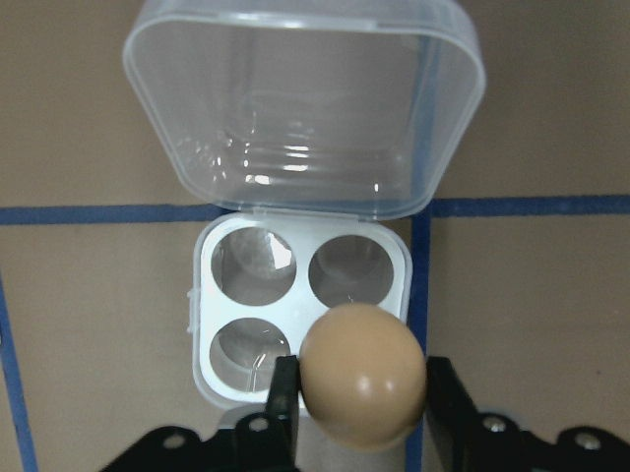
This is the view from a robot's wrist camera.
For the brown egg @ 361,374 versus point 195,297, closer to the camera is the brown egg @ 361,374.
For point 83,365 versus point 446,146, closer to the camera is point 446,146.
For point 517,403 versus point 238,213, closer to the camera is point 238,213.
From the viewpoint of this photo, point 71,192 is 23.8 cm away.
